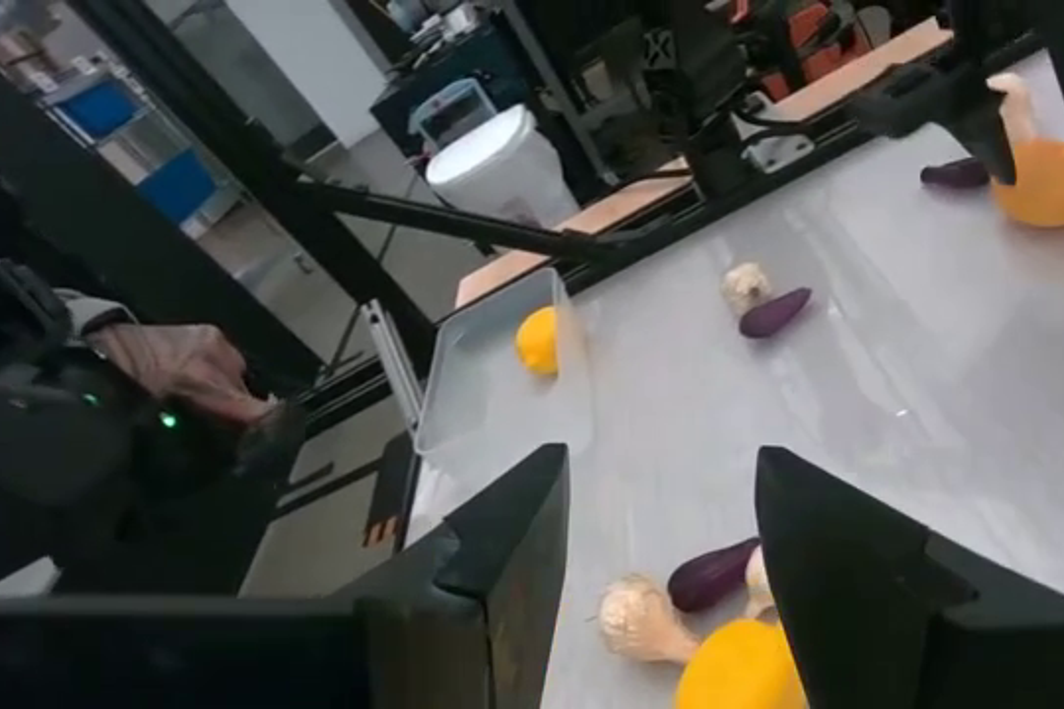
1. Figure out the length of the small purple eggplant @ <708, 578>. I need it in cm. No need to be exact. Leave out the unit.
4
2. 6 centimetres: is the garlic bulb @ <647, 633> wider than that?
No
3. Check whether the width of the small purple eggplant @ <708, 578> is under 1 centimetre.
No
4. Given the small purple eggplant @ <708, 578> and the yellow lemon-like fruit @ <536, 333>, return the one closer to the camera.
small purple eggplant
5. What depth would a depth sensor at the camera report for the garlic bulb @ <647, 633>, in cm? No need to be exact. Leave out the unit.
32
